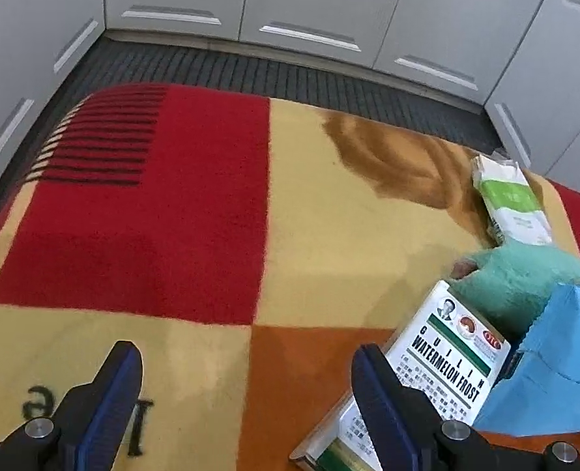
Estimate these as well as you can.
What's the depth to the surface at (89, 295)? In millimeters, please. That's 166 mm.
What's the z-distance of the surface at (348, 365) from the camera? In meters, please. Estimated at 0.176 m.
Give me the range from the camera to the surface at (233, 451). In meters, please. 0.143 m, roughly.
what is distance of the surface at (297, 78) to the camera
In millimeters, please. About 1244 mm from the camera.
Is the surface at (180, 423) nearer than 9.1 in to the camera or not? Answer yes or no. Yes
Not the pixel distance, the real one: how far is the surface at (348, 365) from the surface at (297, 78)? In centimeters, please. They're about 121.1 cm apart.
